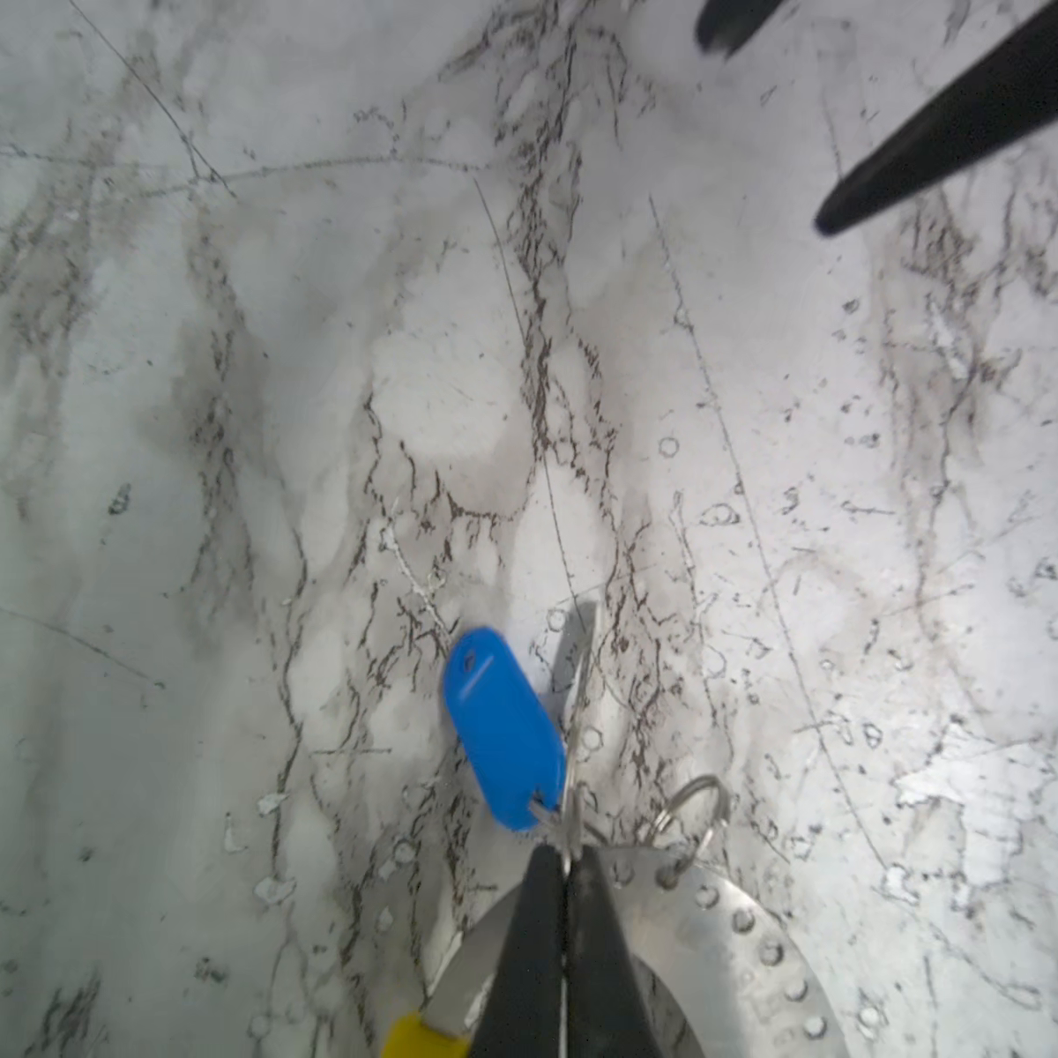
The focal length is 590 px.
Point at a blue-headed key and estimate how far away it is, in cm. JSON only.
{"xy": [513, 743], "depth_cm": 13.4}
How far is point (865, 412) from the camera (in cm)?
16.3
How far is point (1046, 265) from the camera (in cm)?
16.9
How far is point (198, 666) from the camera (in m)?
0.16
